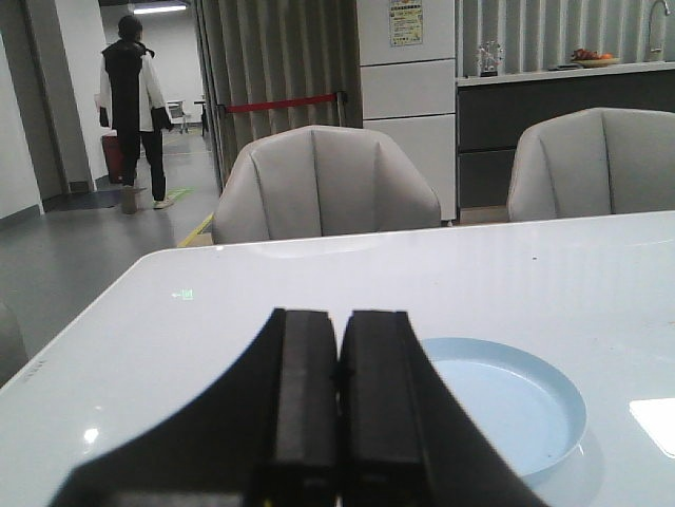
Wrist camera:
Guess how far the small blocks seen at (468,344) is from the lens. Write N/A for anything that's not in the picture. N/A
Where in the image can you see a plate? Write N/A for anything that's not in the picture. (548,423)
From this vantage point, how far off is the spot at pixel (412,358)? 9.7cm
